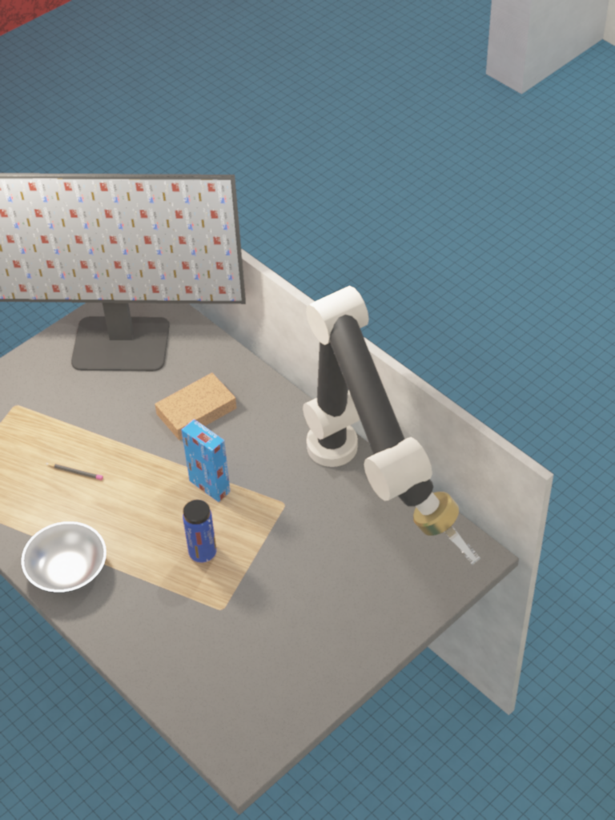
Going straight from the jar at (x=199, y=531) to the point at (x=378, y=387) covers 0.5 m.
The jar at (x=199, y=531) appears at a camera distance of 2.9 m.
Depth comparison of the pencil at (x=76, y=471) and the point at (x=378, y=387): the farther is the pencil at (x=76, y=471).
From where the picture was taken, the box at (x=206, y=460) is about 3.0 m away.
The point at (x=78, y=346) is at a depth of 3.4 m.
